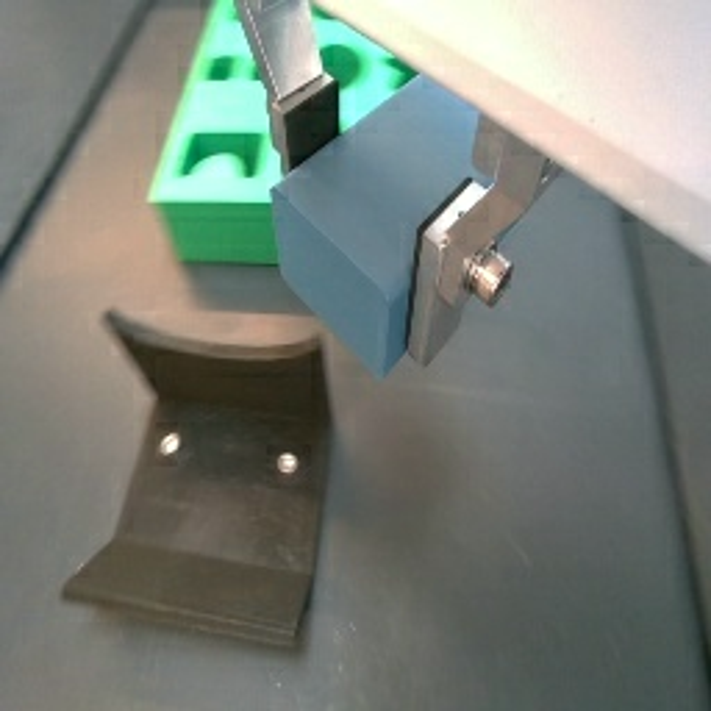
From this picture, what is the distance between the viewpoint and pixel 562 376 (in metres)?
0.287

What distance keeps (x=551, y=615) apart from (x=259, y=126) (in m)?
0.310

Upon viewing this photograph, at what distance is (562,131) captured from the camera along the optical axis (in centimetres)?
6.6

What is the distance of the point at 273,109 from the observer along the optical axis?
0.434 feet

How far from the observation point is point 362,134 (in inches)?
5.58

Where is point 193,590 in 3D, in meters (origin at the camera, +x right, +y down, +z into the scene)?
(-0.079, 0.090, 0.220)

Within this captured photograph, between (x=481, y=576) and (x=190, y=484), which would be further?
(x=190, y=484)

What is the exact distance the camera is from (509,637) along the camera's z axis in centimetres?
22.7

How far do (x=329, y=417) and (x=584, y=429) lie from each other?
161 mm

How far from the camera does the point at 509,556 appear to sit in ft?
0.799

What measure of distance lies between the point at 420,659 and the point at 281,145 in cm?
20.0

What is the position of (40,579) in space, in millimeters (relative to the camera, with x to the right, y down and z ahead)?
(-179, 98, 250)

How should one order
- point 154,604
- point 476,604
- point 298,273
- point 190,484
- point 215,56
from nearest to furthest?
point 298,273 → point 154,604 → point 476,604 → point 190,484 → point 215,56

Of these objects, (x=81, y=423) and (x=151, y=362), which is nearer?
(x=151, y=362)

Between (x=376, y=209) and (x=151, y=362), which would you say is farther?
(x=151, y=362)

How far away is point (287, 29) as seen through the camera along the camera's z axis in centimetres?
12.4

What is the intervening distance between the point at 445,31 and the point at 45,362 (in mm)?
337

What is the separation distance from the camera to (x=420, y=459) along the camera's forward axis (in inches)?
10.60

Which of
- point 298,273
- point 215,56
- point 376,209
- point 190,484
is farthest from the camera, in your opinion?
point 215,56

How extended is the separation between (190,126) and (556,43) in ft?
1.071

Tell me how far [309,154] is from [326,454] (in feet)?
0.513

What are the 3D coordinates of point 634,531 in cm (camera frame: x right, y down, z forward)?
(16.4, 7.6, 24.5)

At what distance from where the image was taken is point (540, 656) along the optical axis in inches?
8.79
